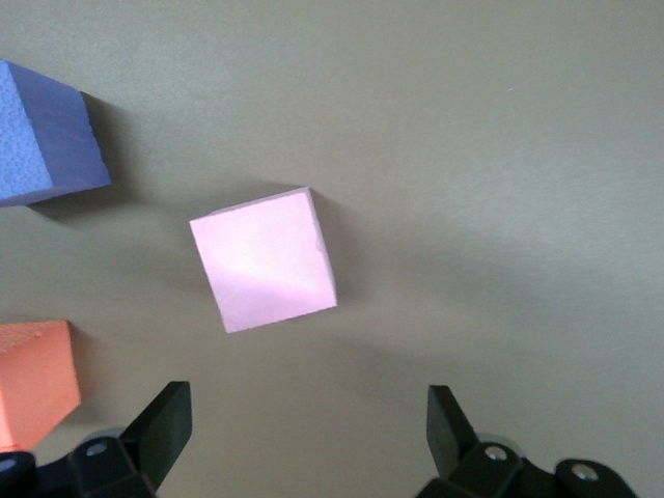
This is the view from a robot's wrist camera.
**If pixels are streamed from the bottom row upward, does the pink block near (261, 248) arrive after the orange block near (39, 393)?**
yes

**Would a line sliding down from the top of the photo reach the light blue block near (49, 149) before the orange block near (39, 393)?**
yes

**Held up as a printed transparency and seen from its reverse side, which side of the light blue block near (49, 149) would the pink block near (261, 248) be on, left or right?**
left

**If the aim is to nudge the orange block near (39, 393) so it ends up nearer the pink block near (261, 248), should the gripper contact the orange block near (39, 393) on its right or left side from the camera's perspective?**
left

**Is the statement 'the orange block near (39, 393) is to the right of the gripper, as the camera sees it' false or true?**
false

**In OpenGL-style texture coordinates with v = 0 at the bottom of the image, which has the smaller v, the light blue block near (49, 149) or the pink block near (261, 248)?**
the pink block

